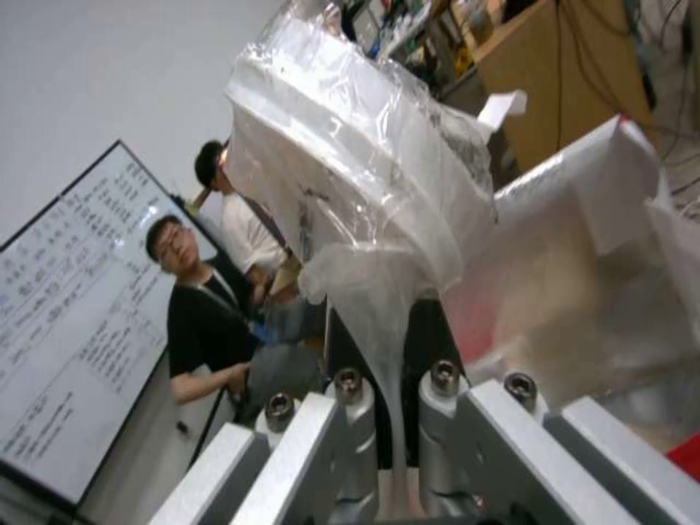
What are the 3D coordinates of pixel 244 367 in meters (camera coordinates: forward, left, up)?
(1.719, 0.508, -0.372)

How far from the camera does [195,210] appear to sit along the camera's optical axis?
101.62 inches

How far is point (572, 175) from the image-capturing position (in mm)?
315

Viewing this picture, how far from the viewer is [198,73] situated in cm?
285.2

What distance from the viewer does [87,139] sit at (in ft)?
7.147

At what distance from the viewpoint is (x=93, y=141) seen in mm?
2203

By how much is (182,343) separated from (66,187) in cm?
107.9

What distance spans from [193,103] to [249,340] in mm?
1753

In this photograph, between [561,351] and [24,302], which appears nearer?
[561,351]

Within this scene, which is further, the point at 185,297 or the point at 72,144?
the point at 72,144

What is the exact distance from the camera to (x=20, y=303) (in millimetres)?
1696

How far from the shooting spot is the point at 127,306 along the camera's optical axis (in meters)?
2.059

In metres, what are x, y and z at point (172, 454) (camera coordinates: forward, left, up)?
(2.216, 1.114, -0.897)

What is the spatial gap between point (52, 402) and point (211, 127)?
1.797 meters

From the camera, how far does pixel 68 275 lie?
1868mm

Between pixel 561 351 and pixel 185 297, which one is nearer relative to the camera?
pixel 561 351

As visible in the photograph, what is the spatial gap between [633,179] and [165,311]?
2404 millimetres

